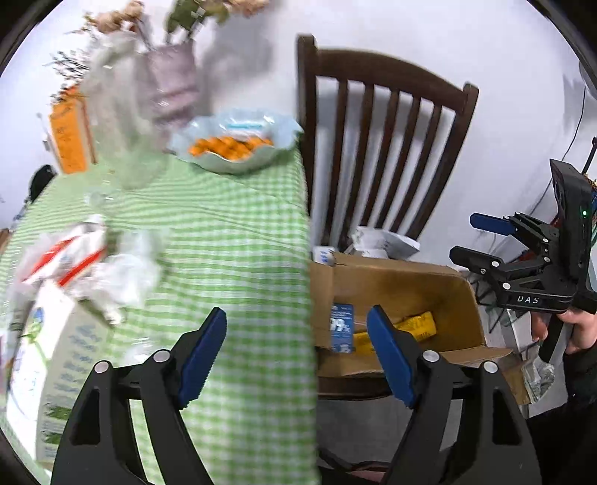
### Which one's further back, the spot at [130, 168] or the spot at [176, 271]? Reply in plain English.
The more distant is the spot at [130, 168].

### Work out how far the spot at [438, 282] is from the spot at [130, 168]. Use m. Reply in plain English.
I get 0.642 m.

### Which one's nearer, the spot at [278, 318] or the spot at [438, 282]? Reply in plain English.
The spot at [278, 318], I think.

### Does the camera see the spot at [473, 256] at a greater distance than the spot at [190, 233]? Reply YES or NO.
NO

### depth of the spot at [296, 174]
Use m. Reply in plain English.
I'd estimate 0.366 m.

### I'd like to know the distance between the spot at [473, 256] and the spot at [176, 271]. Use m. Reply in plain English.
I'd say 0.301 m.

